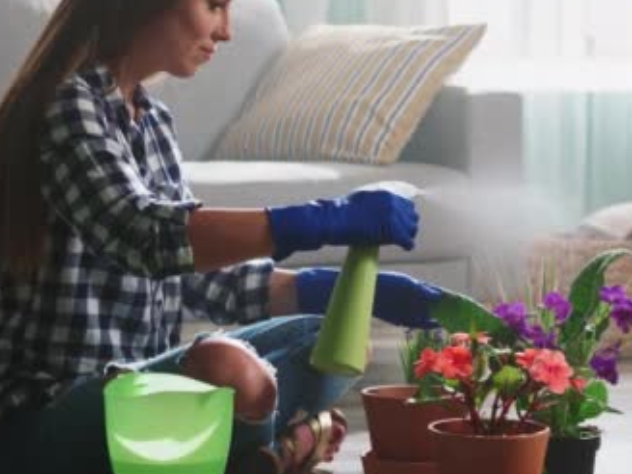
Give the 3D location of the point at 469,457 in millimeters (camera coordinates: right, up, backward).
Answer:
(174, -251, -1952)

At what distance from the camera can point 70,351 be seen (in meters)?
2.07

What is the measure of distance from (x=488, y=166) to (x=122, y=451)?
1.80m

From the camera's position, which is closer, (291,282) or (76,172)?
(76,172)

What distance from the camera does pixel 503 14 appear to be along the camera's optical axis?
16.1 feet

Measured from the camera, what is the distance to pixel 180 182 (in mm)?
2248

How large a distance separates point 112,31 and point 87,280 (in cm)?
29

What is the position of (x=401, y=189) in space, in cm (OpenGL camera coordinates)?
(10, 5, -193)

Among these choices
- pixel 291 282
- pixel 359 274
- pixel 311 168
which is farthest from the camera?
pixel 311 168

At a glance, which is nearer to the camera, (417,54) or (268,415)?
(268,415)

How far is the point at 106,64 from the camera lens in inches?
81.1

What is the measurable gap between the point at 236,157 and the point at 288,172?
425 mm

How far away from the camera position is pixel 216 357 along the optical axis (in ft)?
6.71

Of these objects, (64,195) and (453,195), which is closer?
(64,195)

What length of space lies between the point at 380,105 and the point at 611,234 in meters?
0.71

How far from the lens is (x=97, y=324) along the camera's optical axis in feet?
6.79

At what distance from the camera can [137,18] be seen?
2.01 m

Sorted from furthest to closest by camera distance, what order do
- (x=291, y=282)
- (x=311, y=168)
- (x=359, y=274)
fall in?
(x=311, y=168), (x=291, y=282), (x=359, y=274)

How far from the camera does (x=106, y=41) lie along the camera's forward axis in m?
2.03

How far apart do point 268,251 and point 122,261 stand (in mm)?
160

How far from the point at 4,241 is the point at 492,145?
1.70 meters

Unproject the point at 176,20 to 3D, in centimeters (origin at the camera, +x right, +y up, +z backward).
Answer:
(-16, 25, -202)

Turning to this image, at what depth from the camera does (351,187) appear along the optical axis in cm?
333
